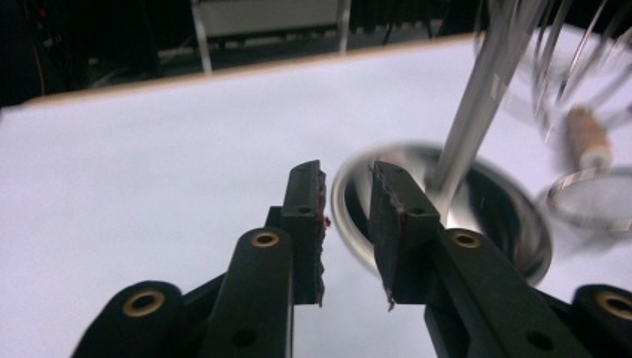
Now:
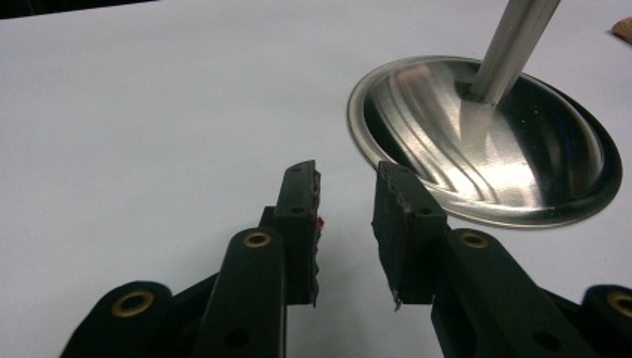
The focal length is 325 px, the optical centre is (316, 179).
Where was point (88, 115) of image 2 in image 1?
[111, 203]
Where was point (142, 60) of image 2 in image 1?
[156, 147]
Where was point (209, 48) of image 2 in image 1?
[213, 134]
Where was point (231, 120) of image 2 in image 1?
[234, 206]
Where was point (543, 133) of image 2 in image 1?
[493, 215]
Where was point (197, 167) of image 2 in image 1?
[206, 252]
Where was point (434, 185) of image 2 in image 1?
hidden
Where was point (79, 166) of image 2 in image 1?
[106, 253]
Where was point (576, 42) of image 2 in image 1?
[524, 123]
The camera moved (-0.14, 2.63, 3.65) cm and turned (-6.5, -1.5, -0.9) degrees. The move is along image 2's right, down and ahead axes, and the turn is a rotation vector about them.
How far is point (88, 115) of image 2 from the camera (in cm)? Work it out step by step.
Match in image 1: (111, 203)
Lens distortion: small
Without the rotation = (111, 203) rotated by (6.5, 1.5, 0.9) degrees = (123, 163)
Parallax in y = 163 - 115 = 48 px
Pixels from centre = 163 - 179 = -16 px
Depth = (focal length · move down - pixels from centre · move ahead) / parallax = (325 · 2.63 - (-16) · 3.65) / 48 = (854.75 - (-58.4)) / 48 = 913.15 / 48 = 19.0 cm
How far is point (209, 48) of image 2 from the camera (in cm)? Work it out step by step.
Match in image 1: (213, 134)
Lens distortion: small
Without the rotation = (213, 134) rotated by (6.5, 1.5, 0.9) degrees = (221, 95)
Parallax in y = 95 - 48 = 47 px
Pixels from centre = 95 - 179 = -84 px
Depth = (focal length · move down - pixels from centre · move ahead) / parallax = (325 · 2.63 - (-84) · 3.65) / 47 = (854.75 - (-306.6)) / 47 = 1161.35 / 47 = 24.7 cm
